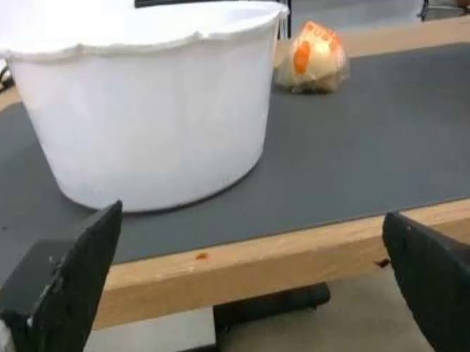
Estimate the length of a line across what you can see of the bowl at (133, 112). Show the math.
Physical size ≈ 18.5 cm
Endpoints: (36, 135), (271, 81)
Size in pixels = √((271 − 36)² + (135 − 81)²) = 241 px
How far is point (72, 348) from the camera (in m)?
0.10
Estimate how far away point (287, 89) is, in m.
0.47
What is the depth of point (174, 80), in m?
0.21
